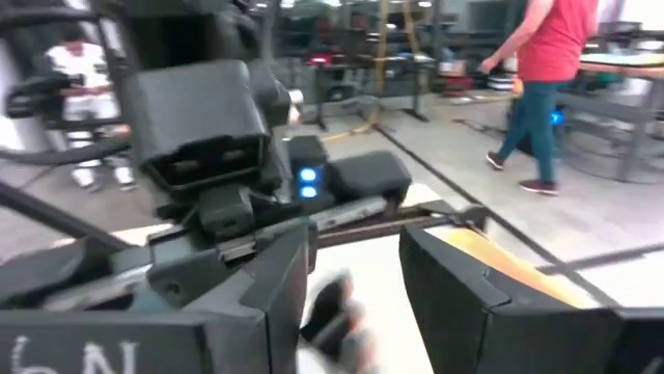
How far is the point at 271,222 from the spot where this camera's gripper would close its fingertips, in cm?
7.1

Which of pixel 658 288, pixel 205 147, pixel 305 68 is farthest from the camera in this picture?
pixel 305 68

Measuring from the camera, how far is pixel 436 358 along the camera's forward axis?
3.24 inches

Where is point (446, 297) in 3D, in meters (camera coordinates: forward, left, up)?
(0.077, -0.027, -0.026)

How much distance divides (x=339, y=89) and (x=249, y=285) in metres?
4.500

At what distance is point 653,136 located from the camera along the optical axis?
2806 millimetres

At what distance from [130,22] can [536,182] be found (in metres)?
2.905

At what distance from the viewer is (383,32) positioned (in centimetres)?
401.6

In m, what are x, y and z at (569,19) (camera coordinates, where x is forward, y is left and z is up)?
(2.008, -1.442, 0.984)

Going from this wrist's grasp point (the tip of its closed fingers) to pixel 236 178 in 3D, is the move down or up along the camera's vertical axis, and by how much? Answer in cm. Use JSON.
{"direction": "up", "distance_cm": 2.1}

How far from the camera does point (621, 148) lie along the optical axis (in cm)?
296.2

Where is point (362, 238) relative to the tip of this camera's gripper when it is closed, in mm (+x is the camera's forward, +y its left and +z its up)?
(485, -47, -79)

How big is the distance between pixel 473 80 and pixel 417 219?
17.116 feet

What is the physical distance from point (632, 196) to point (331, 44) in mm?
3098

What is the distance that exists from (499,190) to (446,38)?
125.56 inches

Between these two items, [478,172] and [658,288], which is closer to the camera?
[658,288]

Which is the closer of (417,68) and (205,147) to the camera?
(205,147)

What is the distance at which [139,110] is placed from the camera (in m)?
0.122

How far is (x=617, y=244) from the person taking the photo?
6.120ft

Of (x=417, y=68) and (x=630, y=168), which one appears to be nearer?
(x=630, y=168)

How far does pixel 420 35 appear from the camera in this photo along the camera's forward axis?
4669mm

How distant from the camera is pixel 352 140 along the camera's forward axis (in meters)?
3.681

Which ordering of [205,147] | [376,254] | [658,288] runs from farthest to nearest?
1. [658,288]
2. [376,254]
3. [205,147]

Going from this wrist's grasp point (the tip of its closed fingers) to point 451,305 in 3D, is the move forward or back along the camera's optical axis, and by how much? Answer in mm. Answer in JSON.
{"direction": "back", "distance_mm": 35}

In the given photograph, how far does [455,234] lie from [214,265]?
42.6 cm

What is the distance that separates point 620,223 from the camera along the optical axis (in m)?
2.045

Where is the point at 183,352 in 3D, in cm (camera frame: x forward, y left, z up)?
(3.3, 1.5, -1.7)
